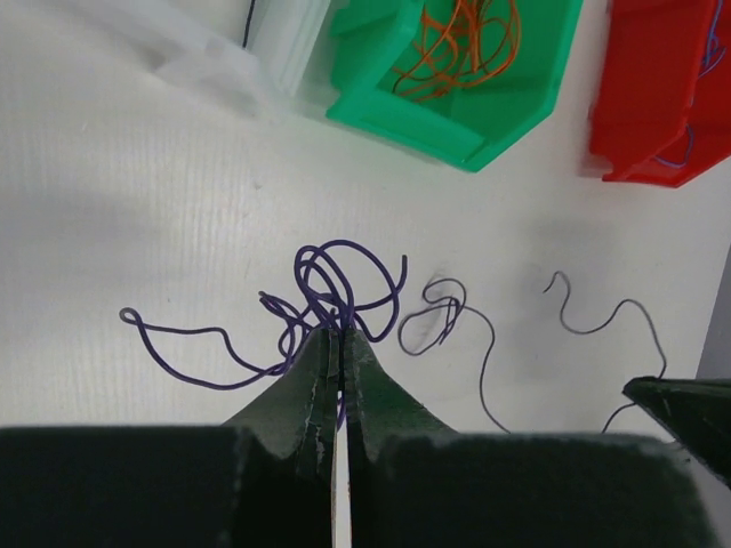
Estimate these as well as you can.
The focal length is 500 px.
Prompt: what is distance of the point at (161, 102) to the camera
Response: Close to 25.3 centimetres.

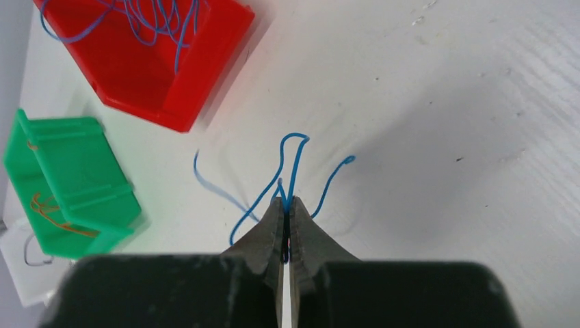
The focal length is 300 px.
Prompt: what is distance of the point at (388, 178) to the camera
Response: Close to 20.0 centimetres.

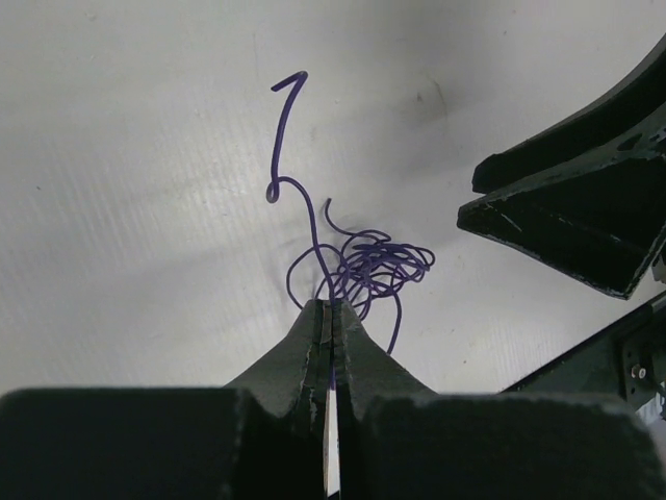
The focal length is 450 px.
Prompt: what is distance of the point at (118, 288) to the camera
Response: Close to 23.7 centimetres.

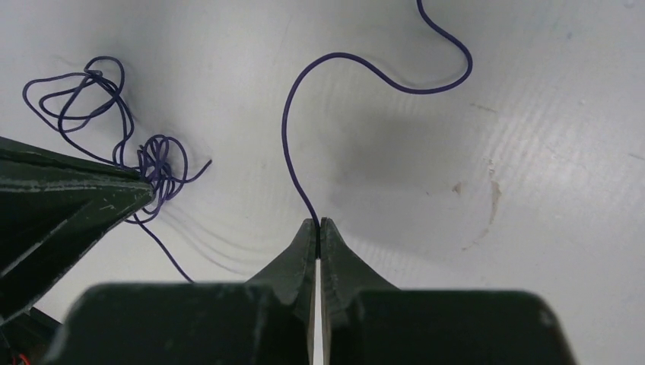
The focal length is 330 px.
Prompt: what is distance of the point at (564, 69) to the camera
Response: Close to 12.7 centimetres.

